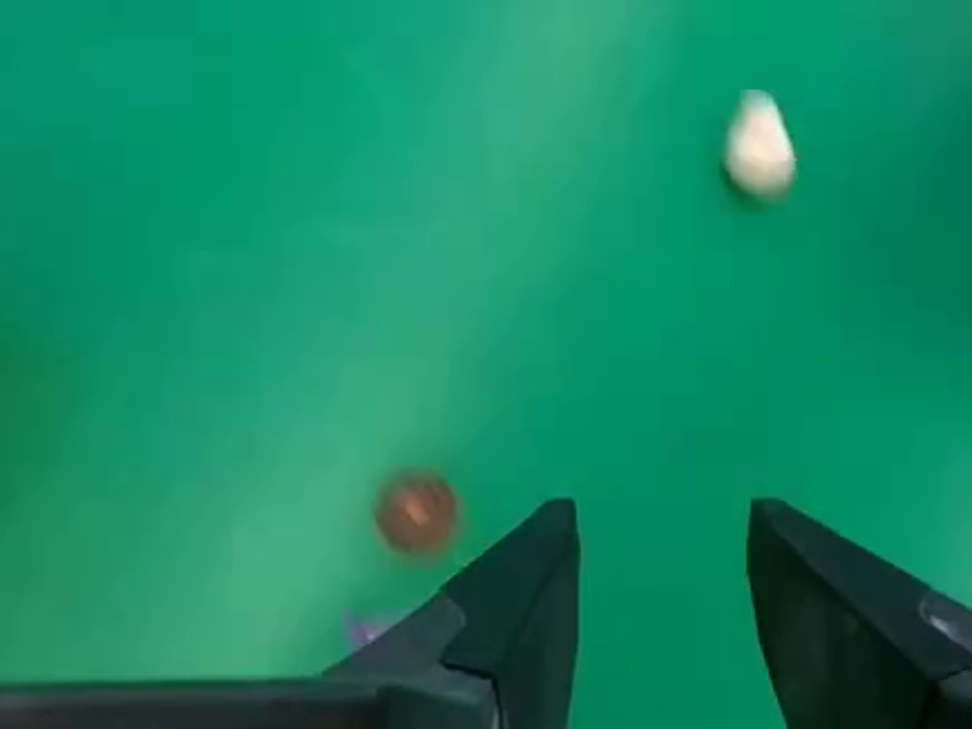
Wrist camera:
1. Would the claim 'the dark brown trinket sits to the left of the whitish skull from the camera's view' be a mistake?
no
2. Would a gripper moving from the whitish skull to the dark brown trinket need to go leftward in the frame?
yes
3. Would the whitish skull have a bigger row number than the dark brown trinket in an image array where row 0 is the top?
no
